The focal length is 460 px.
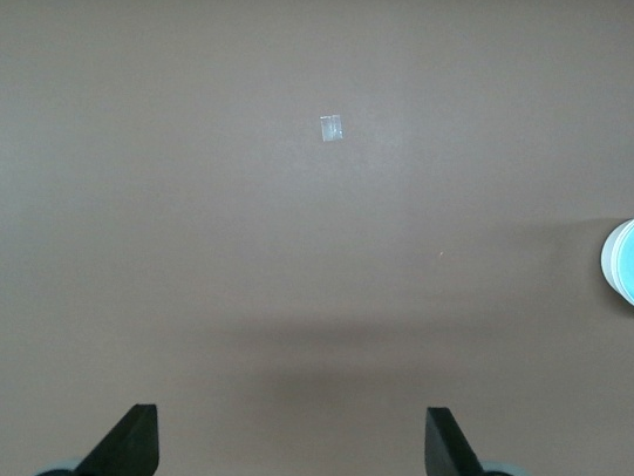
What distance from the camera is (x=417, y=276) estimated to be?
22.00 inches

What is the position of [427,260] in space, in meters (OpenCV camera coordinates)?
(0.136, 0.028, 0.557)

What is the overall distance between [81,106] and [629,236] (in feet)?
2.288

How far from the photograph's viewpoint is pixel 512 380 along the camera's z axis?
1.822 feet

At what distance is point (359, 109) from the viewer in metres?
0.556

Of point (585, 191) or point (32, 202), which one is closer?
point (585, 191)

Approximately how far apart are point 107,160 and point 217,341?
0.889ft

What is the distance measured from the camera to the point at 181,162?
0.574 m

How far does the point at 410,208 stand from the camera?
0.557 meters

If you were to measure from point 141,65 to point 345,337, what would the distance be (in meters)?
0.427

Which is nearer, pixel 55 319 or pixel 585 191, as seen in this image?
pixel 585 191

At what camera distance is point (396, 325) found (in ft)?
1.847

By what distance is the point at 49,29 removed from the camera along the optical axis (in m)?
0.579

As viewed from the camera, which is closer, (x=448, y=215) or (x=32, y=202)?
(x=448, y=215)

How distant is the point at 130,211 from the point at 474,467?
0.551 m

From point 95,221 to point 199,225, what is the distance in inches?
5.41

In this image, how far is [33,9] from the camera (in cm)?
58.0

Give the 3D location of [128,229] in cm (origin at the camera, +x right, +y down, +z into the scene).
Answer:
(-24.1, -1.1, 58.2)

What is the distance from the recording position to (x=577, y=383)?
0.550 m

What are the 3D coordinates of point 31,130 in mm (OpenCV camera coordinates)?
(-368, -138, 586)

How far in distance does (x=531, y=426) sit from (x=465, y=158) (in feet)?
1.121
